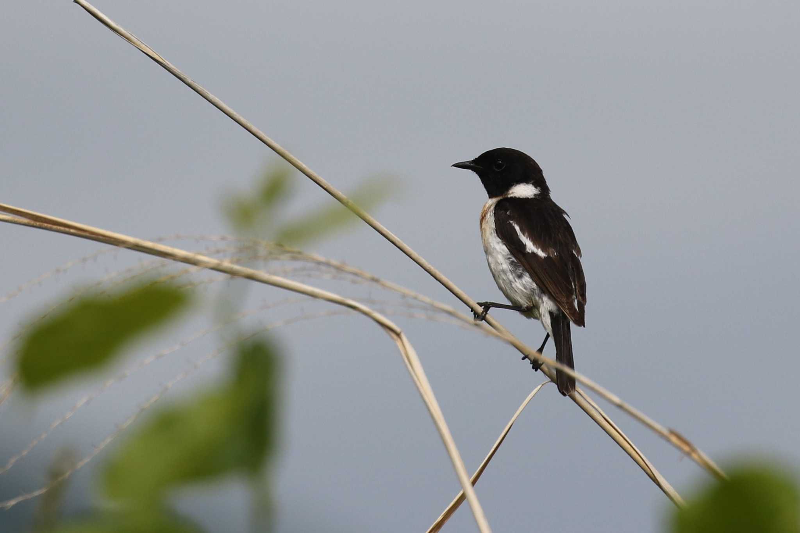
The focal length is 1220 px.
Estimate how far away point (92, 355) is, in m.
0.223
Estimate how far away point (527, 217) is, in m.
0.555
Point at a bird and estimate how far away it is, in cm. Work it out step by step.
Location: (532, 251)
Edge pixels: (496, 148), (573, 390)
Span in pixels = √((573 − 496)² + (390 − 148)²) = 254 px
True span ≈ 11.3 cm
Distance = focal length × true span / span in pixels = 1220 × 11.3 / 254 = 54.3 cm
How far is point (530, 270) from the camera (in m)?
0.528
